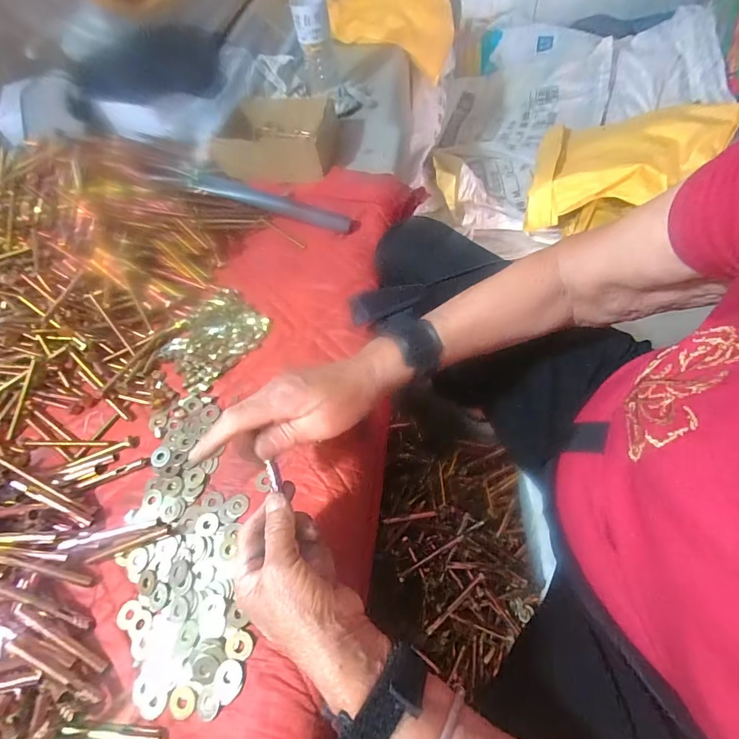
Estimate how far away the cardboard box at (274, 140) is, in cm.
69.3
